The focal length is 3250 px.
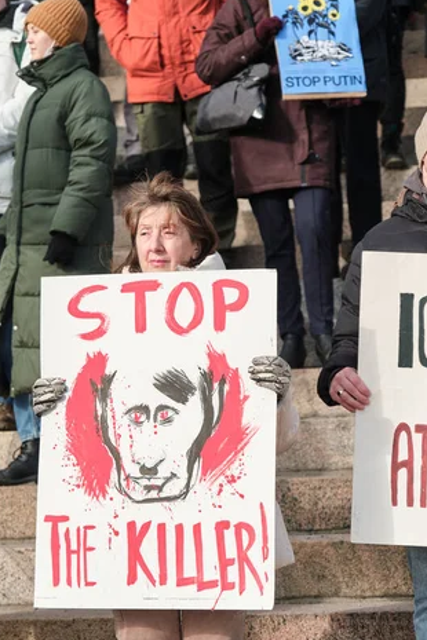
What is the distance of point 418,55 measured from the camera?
20351 millimetres

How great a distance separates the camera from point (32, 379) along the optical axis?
1209 centimetres

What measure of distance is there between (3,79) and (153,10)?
53.6 inches

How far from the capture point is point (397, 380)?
29.2ft

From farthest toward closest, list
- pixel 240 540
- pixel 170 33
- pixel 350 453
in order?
pixel 170 33 → pixel 350 453 → pixel 240 540

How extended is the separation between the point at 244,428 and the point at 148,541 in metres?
0.39

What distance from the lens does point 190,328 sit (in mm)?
8500

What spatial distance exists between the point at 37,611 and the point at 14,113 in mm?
2995

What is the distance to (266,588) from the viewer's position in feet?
27.2

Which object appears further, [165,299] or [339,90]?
[339,90]

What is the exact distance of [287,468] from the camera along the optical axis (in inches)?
476

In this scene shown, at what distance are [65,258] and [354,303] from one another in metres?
2.97

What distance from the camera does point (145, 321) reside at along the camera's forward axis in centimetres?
855

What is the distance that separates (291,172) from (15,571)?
2.72m

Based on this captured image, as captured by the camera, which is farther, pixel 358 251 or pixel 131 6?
pixel 131 6

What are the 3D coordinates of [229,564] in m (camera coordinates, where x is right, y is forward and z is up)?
(0.04, 8.35, -0.63)

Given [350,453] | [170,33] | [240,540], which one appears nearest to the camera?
[240,540]

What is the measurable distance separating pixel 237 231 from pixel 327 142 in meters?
2.58

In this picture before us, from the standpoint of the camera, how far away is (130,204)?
9.00 metres

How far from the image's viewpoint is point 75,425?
8598 mm

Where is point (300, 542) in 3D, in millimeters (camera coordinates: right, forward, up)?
(294, 10925, -751)

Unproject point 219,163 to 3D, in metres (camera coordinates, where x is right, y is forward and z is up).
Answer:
(0.03, 14.84, 0.72)
